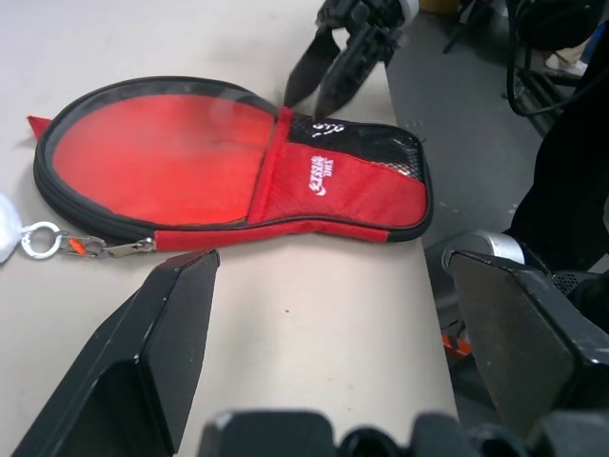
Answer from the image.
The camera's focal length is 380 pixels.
Q1. Is it more than 100 mm from the camera to the case near (x=191, y=156)? Answer yes or no.
A1. yes

Q2. What is the distance between the camera and pixel (x=253, y=369)? Roughly is fine. Tell me briefly.
A2. 191 mm, roughly.

Q3. Depth estimate for pixel (x=293, y=277), please. Roughly is fine. Tell me briefly.
A3. Roughly 231 mm from the viewpoint.

Q4. how far away is pixel (x=398, y=32) from the camera in this shot
Roughly is fine. Tell me briefly.
A4. It's roughly 284 mm from the lens.

Q5. how far away is pixel (x=145, y=303) from the camera in this shot
Roughly is fine. Tell me briefly.
A5. I'd estimate 68 mm.

Q6. What is the Euclidean distance between the case near (x=191, y=156) and pixel (x=157, y=257)? Roughly is fine. Tell me briefly.
A6. roughly 81 mm

Q7. How much extra distance from the camera does pixel (x=354, y=65) have compared with pixel (x=157, y=257)? Roughly is fine. Tell me briefly.
A7. Depth difference is 49 mm.

Q8. For this image, determine the depth of pixel (x=370, y=324). Roughly is fine. Tell me briefly.
A8. Its depth is about 215 mm.

